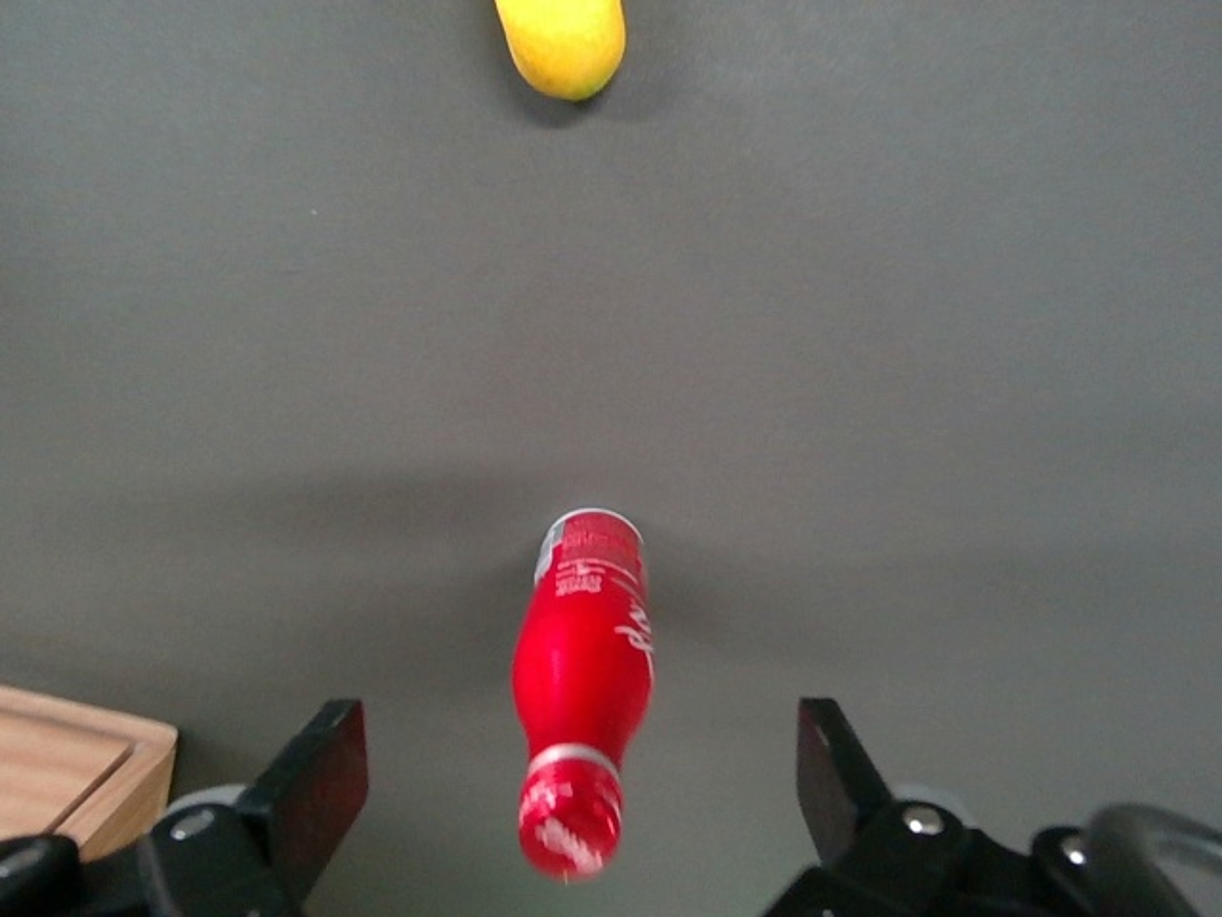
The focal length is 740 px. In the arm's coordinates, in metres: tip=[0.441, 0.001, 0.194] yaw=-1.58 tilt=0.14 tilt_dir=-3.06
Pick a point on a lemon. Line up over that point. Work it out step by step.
Lemon: at (560, 41)
Spot straight below the gripper: (594, 462)
Error right in the image: about -0.006 m
Error up in the image: about 0.170 m
Image right, in the arm's axes = (cos(yaw), sin(yaw)) = (cos(-1.58), sin(-1.58)) = (-0.009, -1.000)
Image up, in the arm's axes = (-sin(yaw), cos(yaw)) = (1.000, -0.009)
Move = error right * image right + error up * image up = -0.006 * (-0.009, -1.000) + 0.170 * (1.000, -0.009) = (0.170, 0.004) m
New position = tip + move = (0.441, 0.001) + (0.170, 0.004) = (0.611, 0.005) m
Distance to move = sqrt(0.170^2 + 0.004^2) = 0.170 m
Already lined up (within 0.02 m)? 0.170 >= 0.02, so no
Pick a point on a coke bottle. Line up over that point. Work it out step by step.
Coke bottle: at (583, 690)
Spot straight below the gripper: (594, 462)
Error right in the image: about -0.001 m
Error up in the image: about -0.027 m
Image right, in the arm's axes = (cos(yaw), sin(yaw)) = (cos(-1.58), sin(-1.58)) = (-0.009, -1.000)
Image up, in the arm's axes = (-sin(yaw), cos(yaw)) = (1.000, -0.009)
Move = error right * image right + error up * image up = -0.001 * (-0.009, -1.000) + (-0.027) * (1.000, -0.009) = (-0.027, 0.001) m
New position = tip + move = (0.441, 0.001) + (-0.027, 0.001) = (0.414, 0.002) m
Distance to move = sqrt((-0.027)^2 + 0.001^2) = 0.027 m
Already lined up (within 0.02 m)? 0.027 >= 0.02, so no
